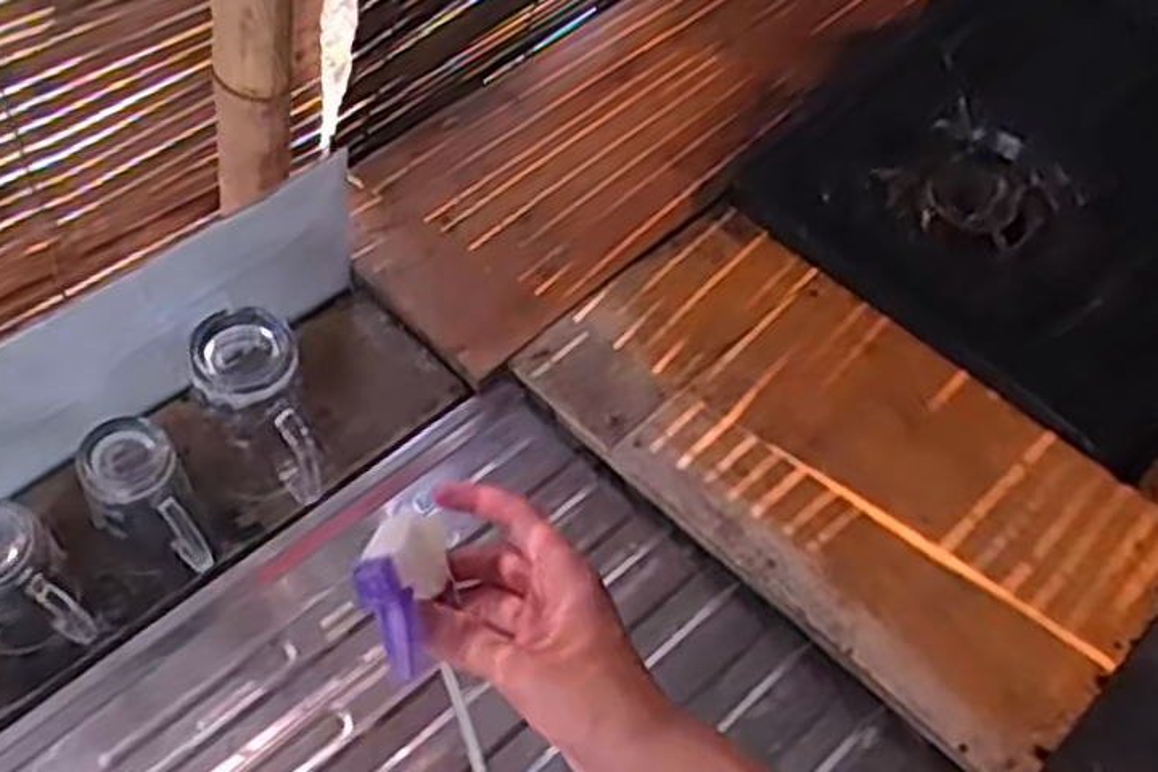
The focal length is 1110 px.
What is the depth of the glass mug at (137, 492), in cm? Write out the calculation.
Endpoints: (105, 422), (180, 584)
Physical size ≈ 11.4 cm
Size in the image = sqrt((180 - 105)^2 + (584 - 422)^2) = 179 px
Distance from the camera = focal length * physical size / size in the image = 1110 * 11.4 / 179 = 70.7 cm
